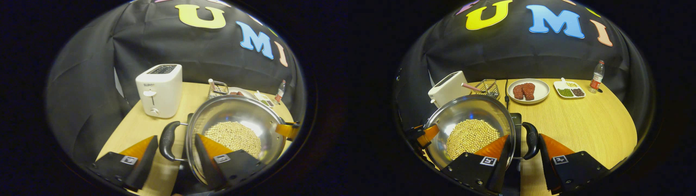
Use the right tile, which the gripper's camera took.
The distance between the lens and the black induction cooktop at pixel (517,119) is 24.1 centimeters.
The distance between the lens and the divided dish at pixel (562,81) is 48.0 centimeters.
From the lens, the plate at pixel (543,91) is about 42.6 centimeters away.
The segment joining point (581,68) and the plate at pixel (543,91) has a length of 36.1 centimeters.
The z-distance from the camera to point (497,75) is 56.0 centimeters.
